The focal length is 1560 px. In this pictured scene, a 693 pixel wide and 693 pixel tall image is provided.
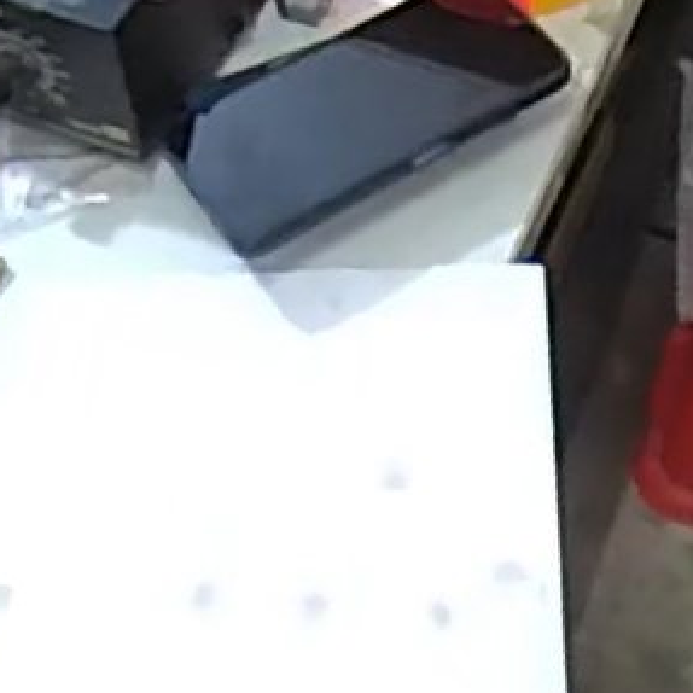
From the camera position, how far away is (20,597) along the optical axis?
1.969ft

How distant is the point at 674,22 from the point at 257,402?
1003 millimetres

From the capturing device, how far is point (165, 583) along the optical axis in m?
0.60

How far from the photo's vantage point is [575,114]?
69.4cm

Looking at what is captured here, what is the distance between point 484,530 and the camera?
23.46 inches

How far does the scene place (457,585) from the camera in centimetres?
58.6

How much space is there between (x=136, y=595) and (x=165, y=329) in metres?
0.11

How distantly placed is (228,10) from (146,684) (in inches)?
11.70

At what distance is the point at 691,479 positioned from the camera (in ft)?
4.62

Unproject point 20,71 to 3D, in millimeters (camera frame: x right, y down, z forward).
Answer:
(-136, -115, 664)

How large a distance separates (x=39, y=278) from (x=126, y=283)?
3.7 centimetres

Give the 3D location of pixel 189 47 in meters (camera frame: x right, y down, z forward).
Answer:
(-0.069, -0.131, 0.689)

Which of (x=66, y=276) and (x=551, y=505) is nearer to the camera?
(x=551, y=505)

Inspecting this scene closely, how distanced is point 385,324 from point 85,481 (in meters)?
0.13

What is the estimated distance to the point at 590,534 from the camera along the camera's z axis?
4.738ft

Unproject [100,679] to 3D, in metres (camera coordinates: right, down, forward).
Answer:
(-0.085, 0.116, 0.584)

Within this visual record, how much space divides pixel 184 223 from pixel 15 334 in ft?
0.27

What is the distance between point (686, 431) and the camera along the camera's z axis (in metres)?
1.42

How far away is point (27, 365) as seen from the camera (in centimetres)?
65.0
